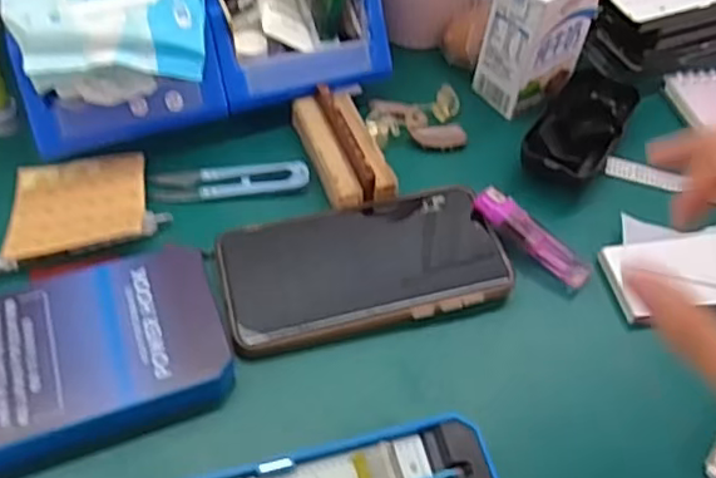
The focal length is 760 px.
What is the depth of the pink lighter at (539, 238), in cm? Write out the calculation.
Opposite edges: (478, 193), (586, 283)
Physical span: about 8.5 cm
Apparent span = sqrt((586 - 478)^2 + (283 - 193)^2) = 141 px
Depth = focal length * physical span / apparent span = 760 * 8.5 / 141 = 45.8 cm
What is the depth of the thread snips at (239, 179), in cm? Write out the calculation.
Opposite edges: (150, 191), (310, 175)
Physical span: about 10.3 cm
Apparent span = sqrt((310 - 150)^2 + (191 - 175)^2) = 161 px
Depth = focal length * physical span / apparent span = 760 * 10.3 / 161 = 48.6 cm
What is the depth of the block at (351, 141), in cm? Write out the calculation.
Opposite edges: (318, 89), (371, 203)
Physical span: about 8.2 cm
Apparent span = sqrt((371 - 318)^2 + (203 - 89)^2) = 126 px
Depth = focal length * physical span / apparent span = 760 * 8.2 / 126 = 49.5 cm
